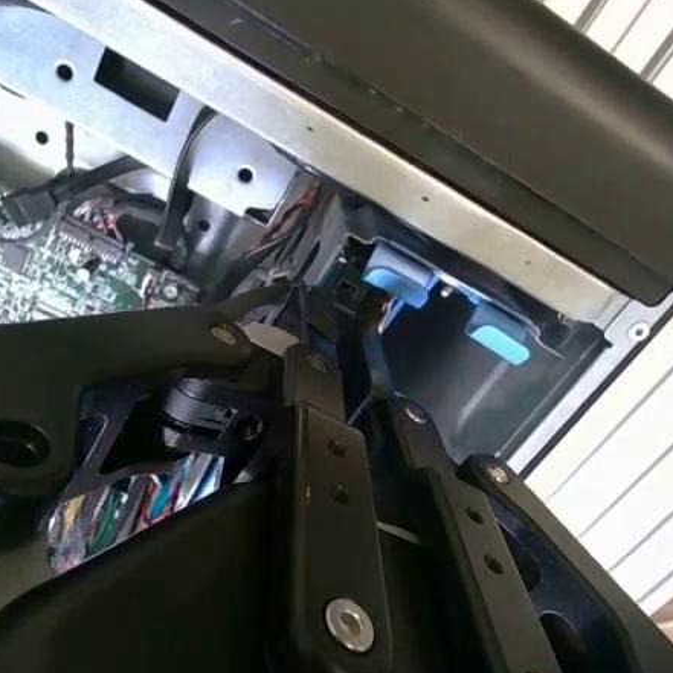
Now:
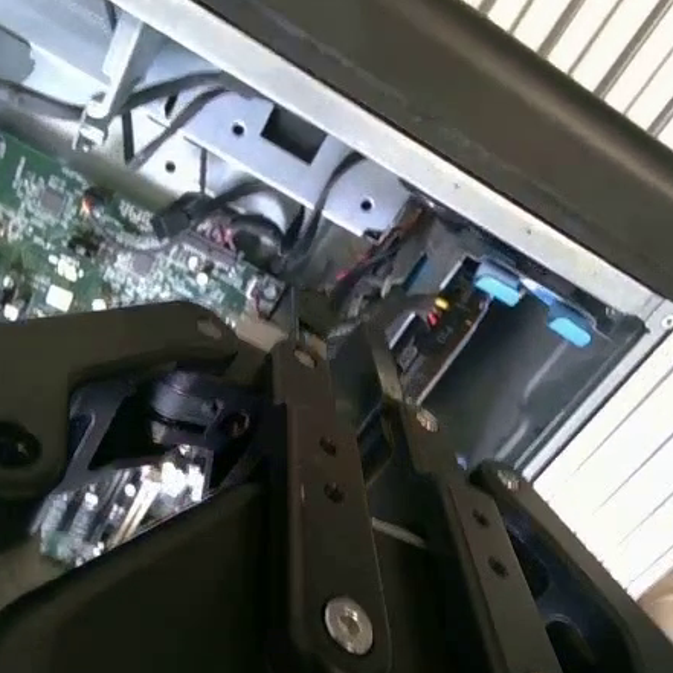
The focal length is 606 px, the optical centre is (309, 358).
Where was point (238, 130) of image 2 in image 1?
[65, 73]
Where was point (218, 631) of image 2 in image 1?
on the gripper
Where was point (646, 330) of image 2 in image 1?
[606, 343]
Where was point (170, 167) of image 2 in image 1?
[41, 138]
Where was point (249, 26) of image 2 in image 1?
out of view
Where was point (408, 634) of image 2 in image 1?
on the gripper
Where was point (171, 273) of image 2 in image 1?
[50, 268]
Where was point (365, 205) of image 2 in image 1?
[244, 175]
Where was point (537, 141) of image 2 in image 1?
[430, 56]
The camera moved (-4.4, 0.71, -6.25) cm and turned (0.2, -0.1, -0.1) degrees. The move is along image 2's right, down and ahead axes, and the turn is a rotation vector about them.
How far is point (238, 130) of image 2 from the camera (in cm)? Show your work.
In image 1: (65, 73)
Lens distortion: small
Corrected for the turn = (65, 73) rotated by (-0.2, 0.1, 0.1) degrees = (67, 75)
Disparity in x = 67 - 238 = -171 px
Pixels from centre = 67 - 309 = -242 px
Depth = (focal length · move right - pixels from centre · move ahead) / disparity = (606 · (-4.4) - (-242) · (-6.25)) / (-171) = (-2666.4 - 1512.5) / (-171) = -4178.9 / (-171) = 24.4 cm
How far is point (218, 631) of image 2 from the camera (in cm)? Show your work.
In image 1: it moves with the camera, so can't triangulate
Estimated depth ≈ 6.5 cm
